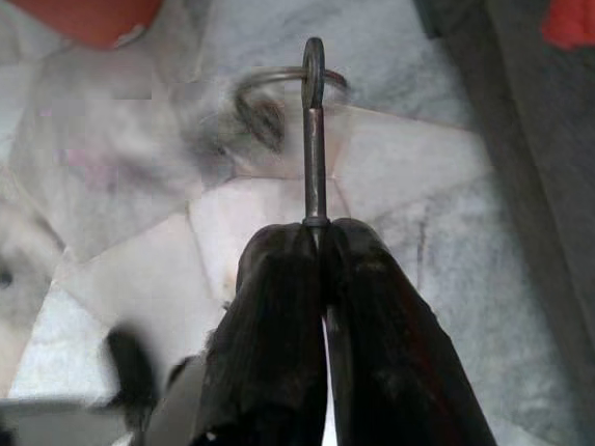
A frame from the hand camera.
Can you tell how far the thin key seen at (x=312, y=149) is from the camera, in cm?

10.7

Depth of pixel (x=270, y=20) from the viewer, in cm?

66.4

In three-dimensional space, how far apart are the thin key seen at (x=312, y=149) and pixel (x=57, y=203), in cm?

68.2

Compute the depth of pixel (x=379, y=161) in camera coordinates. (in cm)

66.3

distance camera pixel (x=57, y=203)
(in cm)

66.5

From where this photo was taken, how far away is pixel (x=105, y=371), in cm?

66.4

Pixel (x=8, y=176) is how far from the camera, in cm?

66.6

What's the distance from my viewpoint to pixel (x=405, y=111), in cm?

66.3

